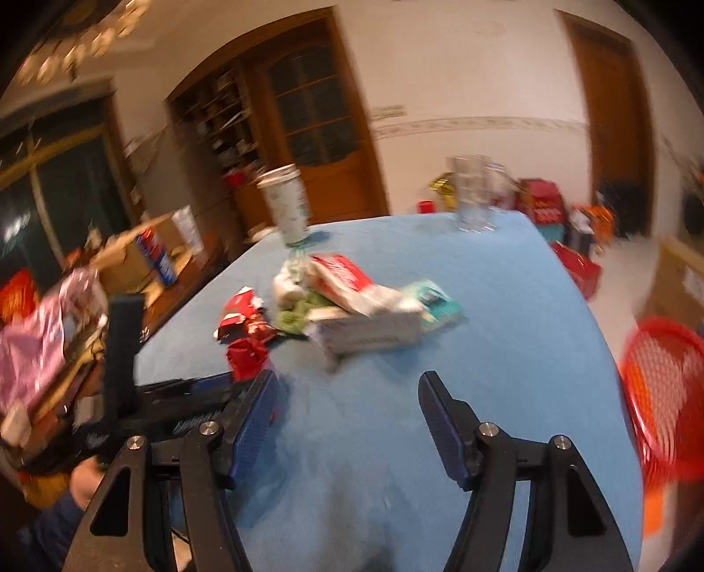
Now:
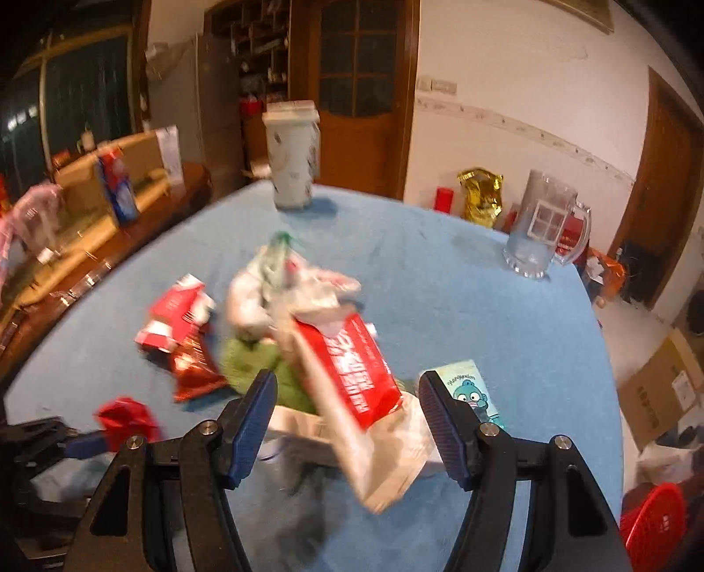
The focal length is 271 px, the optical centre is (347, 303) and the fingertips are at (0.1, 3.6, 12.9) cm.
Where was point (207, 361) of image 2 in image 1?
[267, 322]
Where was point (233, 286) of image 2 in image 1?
[274, 281]
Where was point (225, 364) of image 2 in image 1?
[278, 323]
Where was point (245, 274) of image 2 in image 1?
[279, 274]
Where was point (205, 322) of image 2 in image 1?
[260, 306]
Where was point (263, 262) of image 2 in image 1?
[289, 265]
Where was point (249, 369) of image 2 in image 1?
[294, 319]
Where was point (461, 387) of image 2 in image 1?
[422, 291]
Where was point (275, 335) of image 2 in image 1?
[306, 295]
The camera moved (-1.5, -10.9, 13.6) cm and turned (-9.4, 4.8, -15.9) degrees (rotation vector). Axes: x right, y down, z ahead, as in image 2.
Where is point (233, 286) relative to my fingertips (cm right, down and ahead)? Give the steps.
Same point in image 1: (274, 281)
Lens distortion: small
Without the rotation = (274, 281) rotated by (9.4, -4.8, 15.9) degrees = (262, 211)
Shift in y = 211 - 286 = -75 px
Pixels from centre = 211 - 303 = -92 px
Depth = (focal length * move down - pixels from centre * move ahead) / shift = (271 * (-10.9) - (-92) * 13.6) / (-75) = (-2953.9 - (-1251.2)) / (-75) = -1702.7 / (-75) = 22.7 cm
Right of the camera: about -10.2 cm
Down from the camera: about -1.5 cm
Offset = (right, down, depth) - fingertips = (-10.2, -1.5, 22.7) - (0.1, 3.6, 12.9) = (-10.3, -5.1, 9.8) cm
Between the fingers? no
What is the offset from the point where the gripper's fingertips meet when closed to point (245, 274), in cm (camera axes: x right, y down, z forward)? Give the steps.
Same point in image 1: (279, 274)
Lens distortion: small
Without the rotation = (279, 274) rotated by (9.4, -4.8, 15.9) degrees = (269, 205)
Shift in y = 205 - 274 = -69 px
Pixels from centre = 205 - 303 = -98 px
Depth = (focal length * move down - pixels from centre * move ahead) / shift = (271 * (-10.9) - (-98) * 13.6) / (-69) = (-2953.9 - (-1332.8)) / (-69) = -1621.1 / (-69) = 23.5 cm
Right of the camera: about -9.3 cm
Down from the camera: about -2.7 cm
Offset = (right, down, depth) - fingertips = (-9.3, -2.7, 23.5) - (0.1, 3.6, 12.9) = (-9.4, -6.3, 10.6) cm
Between the fingers? no
